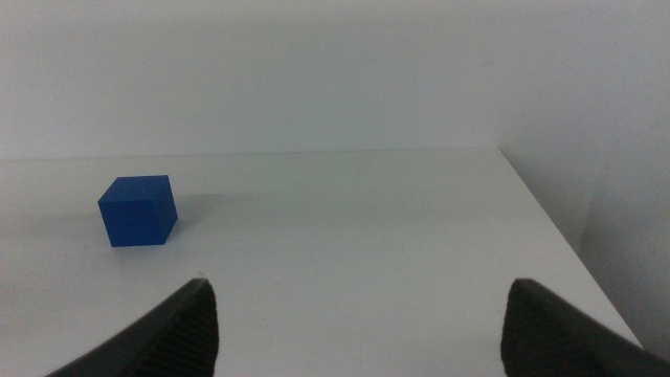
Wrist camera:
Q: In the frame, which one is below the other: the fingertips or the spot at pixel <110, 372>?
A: The spot at pixel <110, 372>
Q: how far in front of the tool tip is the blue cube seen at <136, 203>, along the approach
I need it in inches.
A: 11.8 in
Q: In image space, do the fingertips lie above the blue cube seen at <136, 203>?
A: No
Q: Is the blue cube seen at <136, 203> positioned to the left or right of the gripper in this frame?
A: Left
